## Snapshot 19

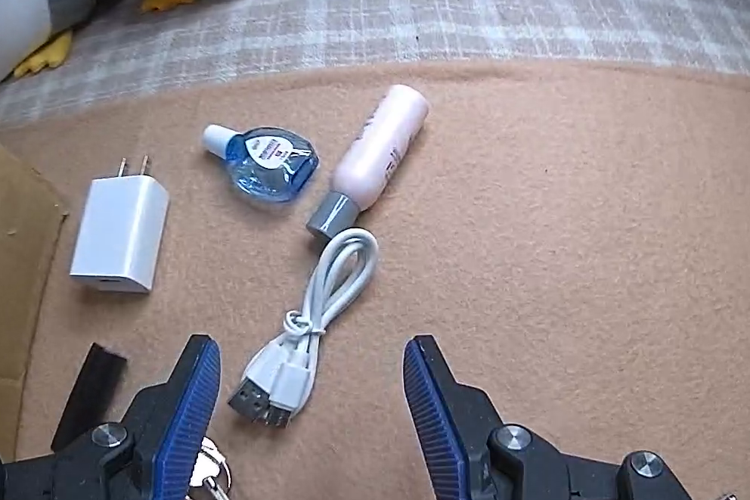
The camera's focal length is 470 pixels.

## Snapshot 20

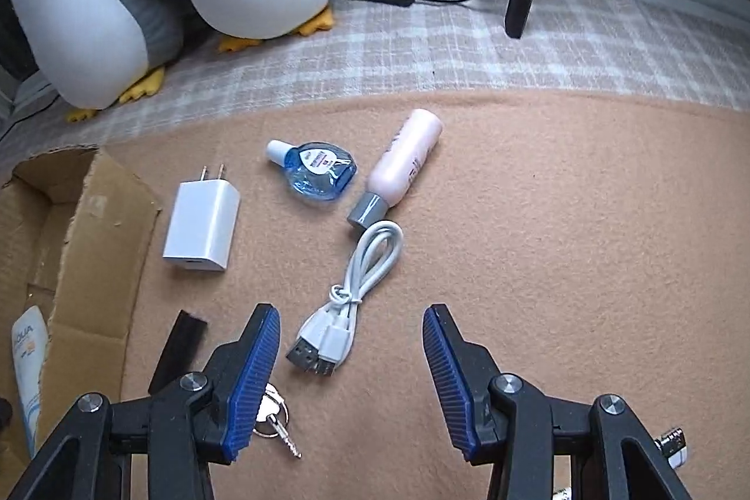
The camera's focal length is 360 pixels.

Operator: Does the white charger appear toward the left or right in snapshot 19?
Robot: Left.
